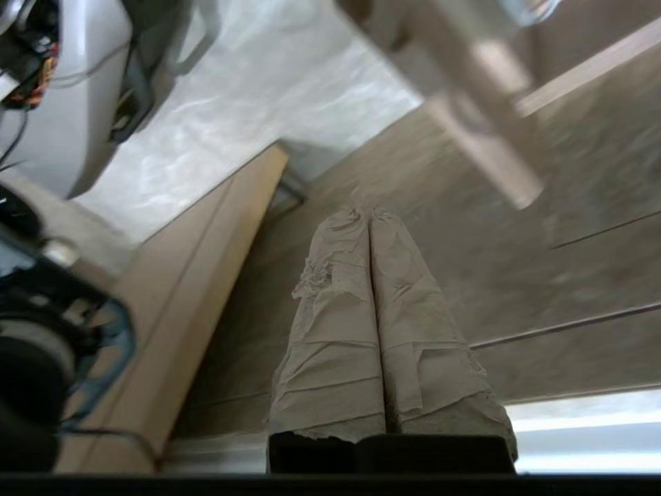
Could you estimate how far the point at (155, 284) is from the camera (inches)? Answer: ~37.9 in
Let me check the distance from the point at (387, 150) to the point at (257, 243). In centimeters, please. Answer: ~39.0 cm
